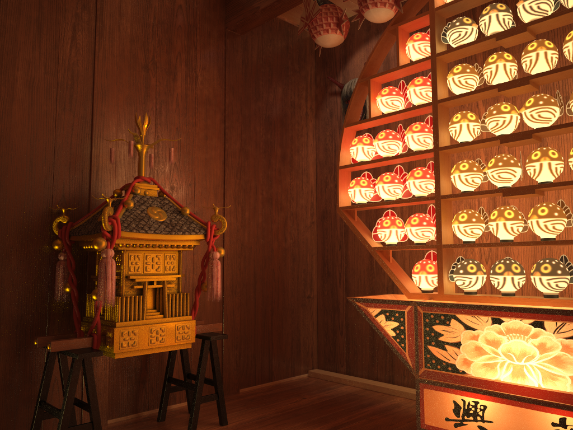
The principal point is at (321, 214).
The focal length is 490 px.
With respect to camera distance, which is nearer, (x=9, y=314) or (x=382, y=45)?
(x=9, y=314)

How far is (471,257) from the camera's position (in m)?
2.77

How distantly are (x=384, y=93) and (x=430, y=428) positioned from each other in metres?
1.56

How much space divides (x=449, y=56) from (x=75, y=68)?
1837 millimetres

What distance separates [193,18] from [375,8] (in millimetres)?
1307

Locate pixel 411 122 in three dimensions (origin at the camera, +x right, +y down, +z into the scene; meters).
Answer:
(0.57, -0.58, 3.12)

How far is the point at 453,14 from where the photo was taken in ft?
7.67

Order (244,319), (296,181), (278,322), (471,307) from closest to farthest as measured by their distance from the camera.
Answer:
(471,307) → (244,319) → (278,322) → (296,181)

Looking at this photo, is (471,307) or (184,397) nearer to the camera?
(471,307)

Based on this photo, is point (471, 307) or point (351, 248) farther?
point (351, 248)

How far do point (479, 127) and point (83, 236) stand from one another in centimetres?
181

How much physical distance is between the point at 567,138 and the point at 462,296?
1.01 metres

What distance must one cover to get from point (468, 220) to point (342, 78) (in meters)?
1.81

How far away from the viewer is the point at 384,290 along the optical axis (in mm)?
3178

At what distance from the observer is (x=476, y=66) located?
2.27 meters

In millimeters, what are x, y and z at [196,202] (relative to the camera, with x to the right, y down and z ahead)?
(-739, -74, 2925)

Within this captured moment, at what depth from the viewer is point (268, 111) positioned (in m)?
3.38

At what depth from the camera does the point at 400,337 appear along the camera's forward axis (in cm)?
218

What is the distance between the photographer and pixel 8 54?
2.27 metres

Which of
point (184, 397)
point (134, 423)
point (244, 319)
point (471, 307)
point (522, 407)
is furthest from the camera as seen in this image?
point (244, 319)

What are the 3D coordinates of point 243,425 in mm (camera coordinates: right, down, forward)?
(-379, 1029, 2423)

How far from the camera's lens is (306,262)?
3537 millimetres

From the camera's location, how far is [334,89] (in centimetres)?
360
